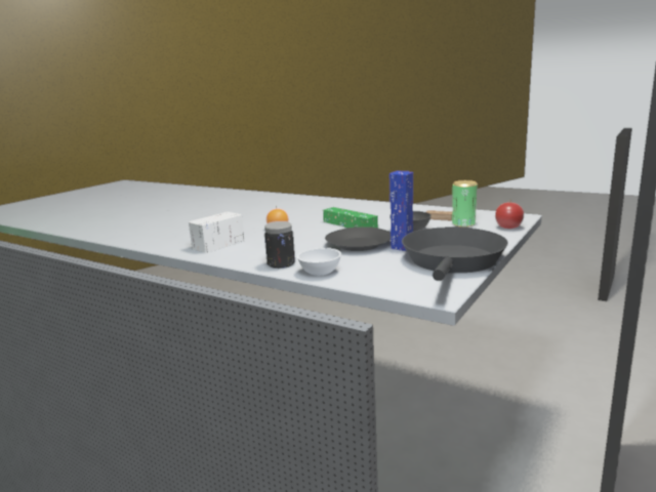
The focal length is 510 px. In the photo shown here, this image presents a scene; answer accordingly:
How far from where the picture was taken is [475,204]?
1.437 m

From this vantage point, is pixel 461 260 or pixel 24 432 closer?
pixel 461 260

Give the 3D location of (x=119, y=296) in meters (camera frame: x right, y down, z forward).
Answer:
(-0.352, 0.086, 0.875)

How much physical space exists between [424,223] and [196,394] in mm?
793

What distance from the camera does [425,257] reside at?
1113 mm

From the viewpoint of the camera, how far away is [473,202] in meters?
1.428

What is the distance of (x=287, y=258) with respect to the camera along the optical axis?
1190 mm

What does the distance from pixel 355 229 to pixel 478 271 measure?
406 mm

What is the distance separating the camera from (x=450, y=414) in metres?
1.809

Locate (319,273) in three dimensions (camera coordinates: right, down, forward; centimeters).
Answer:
(-1.8, 5.9, 112.5)

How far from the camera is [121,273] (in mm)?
858

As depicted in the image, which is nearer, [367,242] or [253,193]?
[367,242]

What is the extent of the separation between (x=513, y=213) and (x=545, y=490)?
2.613ft

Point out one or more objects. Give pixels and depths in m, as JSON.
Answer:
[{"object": "box", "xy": [216, 232], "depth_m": 1.356}, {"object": "can", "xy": [464, 203], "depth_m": 1.425}, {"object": "plate", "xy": [359, 238], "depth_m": 1.386}, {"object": "pan", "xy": [454, 246], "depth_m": 1.275}]

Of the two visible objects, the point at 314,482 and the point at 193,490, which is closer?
the point at 314,482

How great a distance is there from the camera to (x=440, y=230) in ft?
4.252

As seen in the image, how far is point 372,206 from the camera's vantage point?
1750 mm

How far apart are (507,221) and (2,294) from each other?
1226 millimetres
